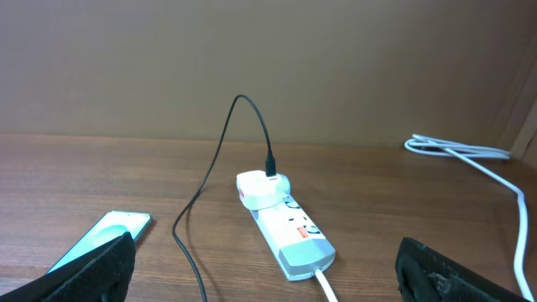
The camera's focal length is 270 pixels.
[request] distance left right from fingers to the phone? Round it. Tell me briefly.
[reply] Estimate: 0.20 m to the left.
[request] Forward distance along the gripper's axis, fingertips to the phone? Round it. Tell me briefly.
[reply] That'd be 0.22 m.
